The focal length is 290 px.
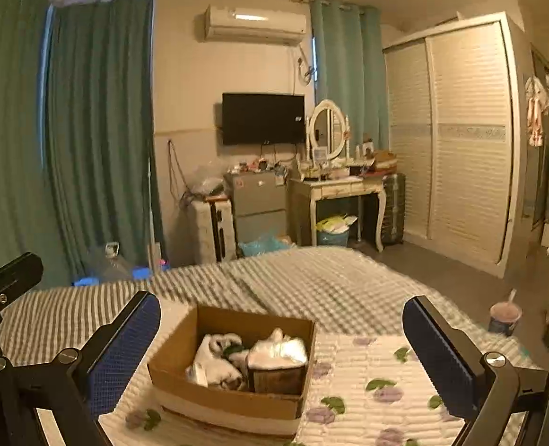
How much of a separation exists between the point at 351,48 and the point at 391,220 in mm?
1739

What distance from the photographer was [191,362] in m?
0.483

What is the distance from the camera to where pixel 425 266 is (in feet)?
7.175

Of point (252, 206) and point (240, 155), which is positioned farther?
point (240, 155)

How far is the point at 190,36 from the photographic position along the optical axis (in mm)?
1994

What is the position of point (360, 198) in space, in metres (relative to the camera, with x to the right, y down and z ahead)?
(0.822, -0.228, 2.718)

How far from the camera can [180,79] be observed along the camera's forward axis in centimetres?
206.3

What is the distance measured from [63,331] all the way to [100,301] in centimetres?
14.5

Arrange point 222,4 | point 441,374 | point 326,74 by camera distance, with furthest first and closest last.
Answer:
point 326,74, point 222,4, point 441,374

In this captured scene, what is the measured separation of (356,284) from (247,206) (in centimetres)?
146.0

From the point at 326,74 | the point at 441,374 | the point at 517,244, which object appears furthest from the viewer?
the point at 326,74

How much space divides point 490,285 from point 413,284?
5.418 ft

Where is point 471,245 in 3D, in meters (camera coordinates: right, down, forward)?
(1.656, 0.210, 2.057)

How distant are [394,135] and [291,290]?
257.5cm

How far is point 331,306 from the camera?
65.9cm

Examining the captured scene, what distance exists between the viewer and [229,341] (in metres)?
0.476

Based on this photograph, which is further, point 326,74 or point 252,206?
point 326,74

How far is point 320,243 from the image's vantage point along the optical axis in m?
2.386

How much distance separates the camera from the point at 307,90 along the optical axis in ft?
8.081

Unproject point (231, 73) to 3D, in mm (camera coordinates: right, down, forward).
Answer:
(-367, -1247, 2192)

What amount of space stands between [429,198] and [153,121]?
8.215 ft

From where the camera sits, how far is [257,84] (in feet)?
7.517

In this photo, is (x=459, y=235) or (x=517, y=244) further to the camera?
(x=459, y=235)
